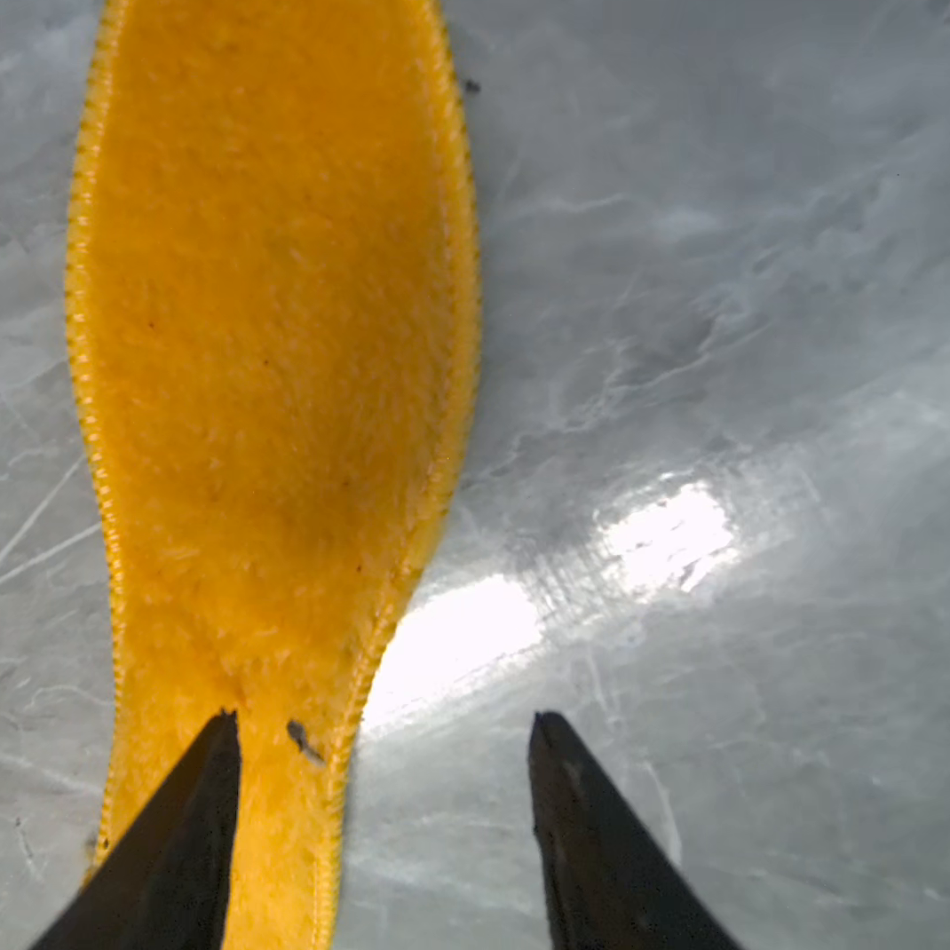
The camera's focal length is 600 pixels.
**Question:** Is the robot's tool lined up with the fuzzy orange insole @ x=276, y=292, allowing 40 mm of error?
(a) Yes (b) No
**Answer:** (b) No

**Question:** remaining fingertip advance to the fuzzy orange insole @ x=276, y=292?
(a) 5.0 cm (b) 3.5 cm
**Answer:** (a) 5.0 cm

